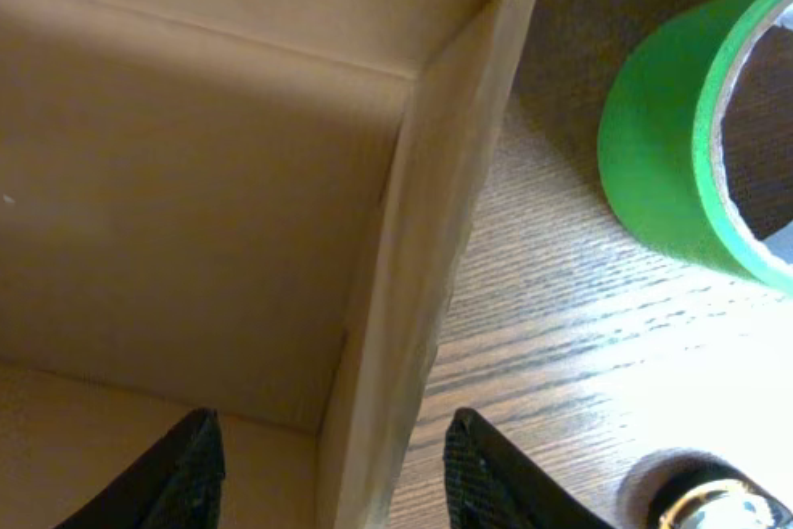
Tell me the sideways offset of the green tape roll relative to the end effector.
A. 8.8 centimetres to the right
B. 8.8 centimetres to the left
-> A
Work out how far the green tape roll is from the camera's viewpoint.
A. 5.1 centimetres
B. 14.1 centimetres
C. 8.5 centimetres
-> B
